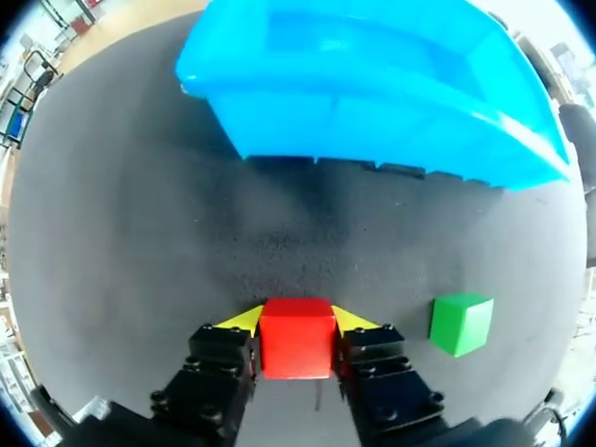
> Is the spot at pixel x=222, y=295 more than 5 cm from where the picture was taken? Reply YES or NO.
YES
> Between the spot at pixel x=279, y=108 and the spot at pixel x=119, y=201, what's closest to the camera?
The spot at pixel x=279, y=108
> camera to the spot at pixel x=238, y=355 distance pls
6.4 cm
> I'd like to know the distance between the spot at pixel x=161, y=243 and the spot at pixel x=238, y=355.
7.7 cm
> So how far away from us is the spot at pixel x=161, y=243 in this picture?
10.5 cm
> I want to know how far the spot at pixel x=132, y=272 is from the camera.
10.3 cm
